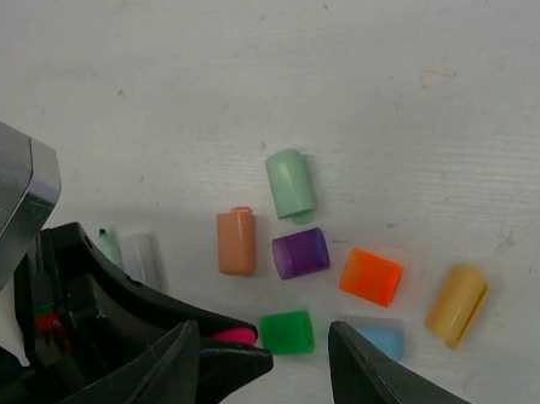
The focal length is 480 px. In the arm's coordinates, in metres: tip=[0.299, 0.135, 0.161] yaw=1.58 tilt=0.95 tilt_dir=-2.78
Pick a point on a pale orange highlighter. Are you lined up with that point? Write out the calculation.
Pale orange highlighter: pixel (237, 223)
Where the gripper would land, going straight down: (370, 277)
Error right in the image ≈ -0.084 m
Error up in the image ≈ 0.033 m
Image right, in the arm's axes = (cos(yaw), sin(yaw)) = (cos(1.58), sin(1.58)) = (-0.009, 1.000)
Image up, in the arm's axes = (-sin(yaw), cos(yaw)) = (-1.000, -0.009)
Move = error right · image right + error up · image up = -0.084 · (-0.009, 1.000) + 0.033 · (-1.000, -0.009) = (-0.032, -0.084) m
New position = tip + move = (0.299, 0.135) + (-0.032, -0.084) = (0.267, 0.051) m
Length of the move = √((-0.032)² + (-0.084)²) = 0.090 m
Lined up (within 0.02 m)? 0.090 ≥ 0.02, so no
